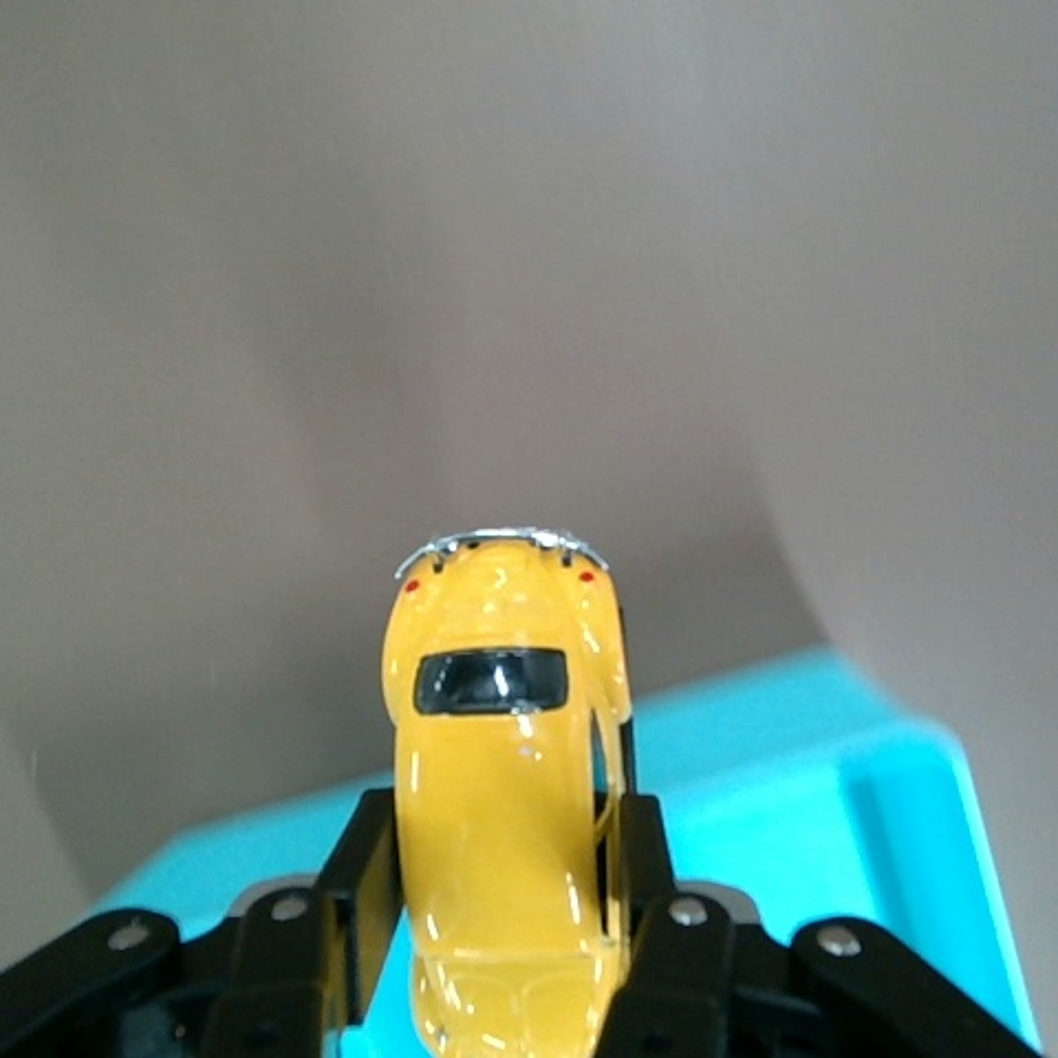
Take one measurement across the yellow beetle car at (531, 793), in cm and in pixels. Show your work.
Real size: about 4.4 cm
Opposite edges: (398, 800), (632, 788)
Size in the image = sqrt((632 - 398)^2 + (800 - 788)^2) = 234 px
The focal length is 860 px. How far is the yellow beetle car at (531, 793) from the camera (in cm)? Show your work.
Distance from the camera = focal length * real size / size in the image = 860 * 4.4 / 234 = 16.2 cm
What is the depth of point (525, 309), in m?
0.320
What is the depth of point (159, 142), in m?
0.312
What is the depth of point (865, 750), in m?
0.238
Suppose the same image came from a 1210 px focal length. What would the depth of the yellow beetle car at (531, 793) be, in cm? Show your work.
Distance from the camera = focal length * real size / size in the image = 1210 * 4.4 / 234 = 22.8 cm
